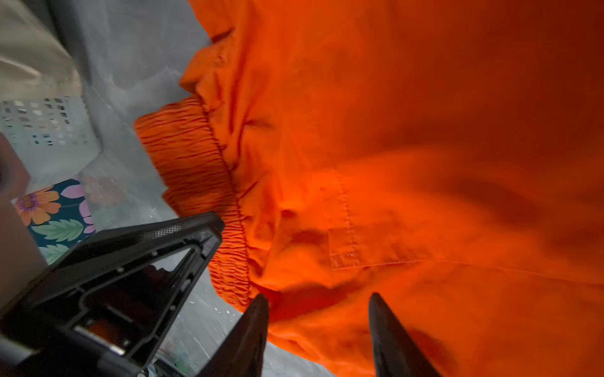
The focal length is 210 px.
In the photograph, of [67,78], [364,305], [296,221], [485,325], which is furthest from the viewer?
[67,78]

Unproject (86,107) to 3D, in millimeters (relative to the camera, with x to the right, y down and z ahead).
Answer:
(-370, -132, 390)

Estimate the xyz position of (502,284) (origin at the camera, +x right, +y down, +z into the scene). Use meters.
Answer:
(0.102, 0.046, 0.103)

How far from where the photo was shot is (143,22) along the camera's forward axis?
25.1cm

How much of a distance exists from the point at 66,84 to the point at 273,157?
15.26 inches

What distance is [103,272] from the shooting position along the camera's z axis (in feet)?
0.375

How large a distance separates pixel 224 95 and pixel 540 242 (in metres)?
0.194

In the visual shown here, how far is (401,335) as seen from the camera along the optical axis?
0.221 feet

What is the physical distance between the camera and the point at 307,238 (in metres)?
0.159

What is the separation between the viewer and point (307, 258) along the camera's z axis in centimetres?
15.6

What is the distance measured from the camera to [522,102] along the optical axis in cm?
8.7

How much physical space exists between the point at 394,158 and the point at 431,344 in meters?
0.104

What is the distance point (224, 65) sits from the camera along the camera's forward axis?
0.480 feet

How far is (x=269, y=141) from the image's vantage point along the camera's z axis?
148 mm

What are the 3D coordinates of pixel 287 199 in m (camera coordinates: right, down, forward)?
(-0.010, 0.007, 0.163)

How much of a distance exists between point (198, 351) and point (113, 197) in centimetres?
30.9

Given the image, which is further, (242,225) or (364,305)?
(242,225)

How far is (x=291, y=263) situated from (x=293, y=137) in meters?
0.087

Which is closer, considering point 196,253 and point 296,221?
point 196,253

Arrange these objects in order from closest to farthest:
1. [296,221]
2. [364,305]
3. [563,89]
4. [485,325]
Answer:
1. [563,89]
2. [485,325]
3. [364,305]
4. [296,221]

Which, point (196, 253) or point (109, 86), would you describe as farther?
point (109, 86)

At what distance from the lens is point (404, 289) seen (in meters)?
0.129

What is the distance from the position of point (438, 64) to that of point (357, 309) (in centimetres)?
14.3
